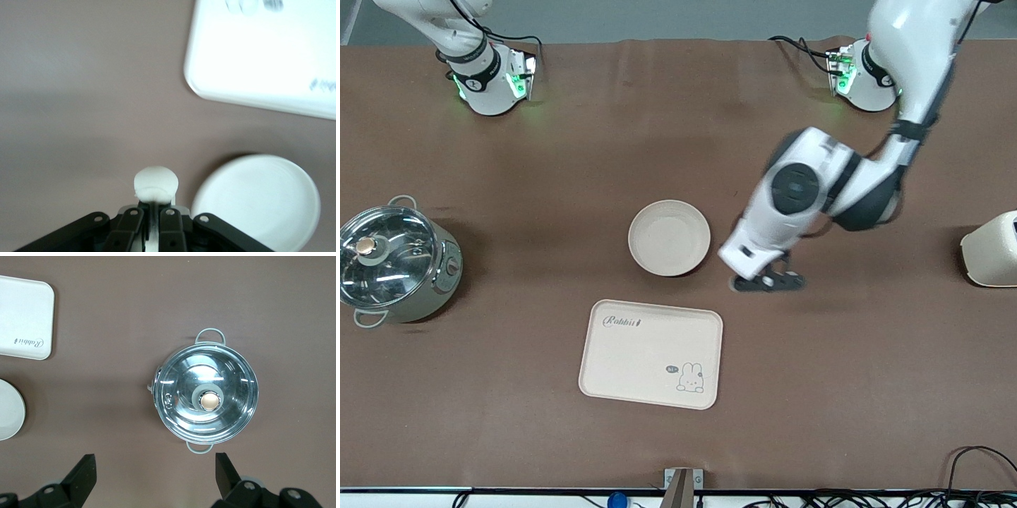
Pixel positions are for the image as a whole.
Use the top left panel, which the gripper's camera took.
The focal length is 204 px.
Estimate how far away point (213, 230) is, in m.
0.102
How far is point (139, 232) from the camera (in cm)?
10.8
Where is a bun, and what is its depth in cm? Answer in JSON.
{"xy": [155, 182], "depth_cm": 13.9}
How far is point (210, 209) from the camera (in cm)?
32.5
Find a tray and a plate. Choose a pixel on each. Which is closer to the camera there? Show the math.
Tray: at (268, 57), depth ≈ 28.6 cm
Plate: at (257, 202), depth ≈ 33.4 cm
Comparison: 28.6 < 33.4
Closer: tray
